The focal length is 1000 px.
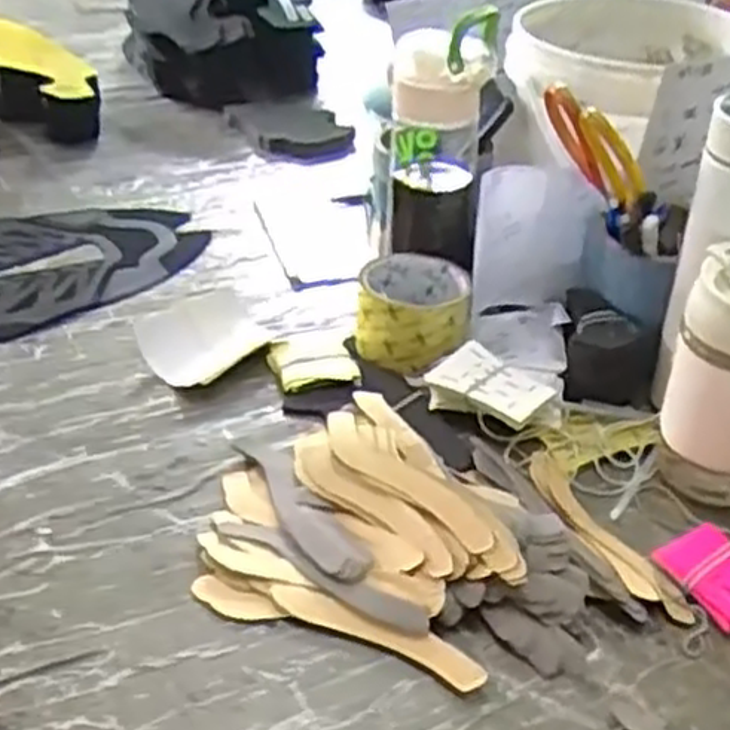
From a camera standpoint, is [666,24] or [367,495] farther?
[666,24]

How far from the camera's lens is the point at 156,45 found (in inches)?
53.83

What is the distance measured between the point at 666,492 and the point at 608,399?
0.312ft

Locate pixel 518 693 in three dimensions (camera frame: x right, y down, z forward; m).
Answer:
(0.082, 0.176, 0.518)

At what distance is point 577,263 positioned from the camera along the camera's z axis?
802 millimetres

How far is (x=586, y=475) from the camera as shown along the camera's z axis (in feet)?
2.180

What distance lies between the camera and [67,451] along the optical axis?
2.290 feet

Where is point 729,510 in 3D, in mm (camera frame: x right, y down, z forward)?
(244, 97, 648)

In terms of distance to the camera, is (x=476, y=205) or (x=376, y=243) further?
(x=376, y=243)

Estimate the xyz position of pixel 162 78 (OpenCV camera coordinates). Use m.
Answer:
(-0.270, -0.383, 1.396)

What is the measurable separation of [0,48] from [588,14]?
0.771 metres

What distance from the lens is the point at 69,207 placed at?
105.3 cm

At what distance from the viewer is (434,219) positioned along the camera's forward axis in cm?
80.7

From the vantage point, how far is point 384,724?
1.655ft

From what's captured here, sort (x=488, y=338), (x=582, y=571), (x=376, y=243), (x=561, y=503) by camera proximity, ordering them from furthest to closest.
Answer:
1. (x=376, y=243)
2. (x=488, y=338)
3. (x=561, y=503)
4. (x=582, y=571)

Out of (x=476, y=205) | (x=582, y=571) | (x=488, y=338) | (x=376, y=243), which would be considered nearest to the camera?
(x=582, y=571)

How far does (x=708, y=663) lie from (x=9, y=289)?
63.8 cm

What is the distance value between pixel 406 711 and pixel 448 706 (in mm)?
22

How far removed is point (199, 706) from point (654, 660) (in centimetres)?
25.0

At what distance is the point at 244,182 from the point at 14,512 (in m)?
0.535

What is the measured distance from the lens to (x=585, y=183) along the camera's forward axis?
0.755m

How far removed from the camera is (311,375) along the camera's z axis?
0.755 metres

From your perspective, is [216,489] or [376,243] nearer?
[216,489]
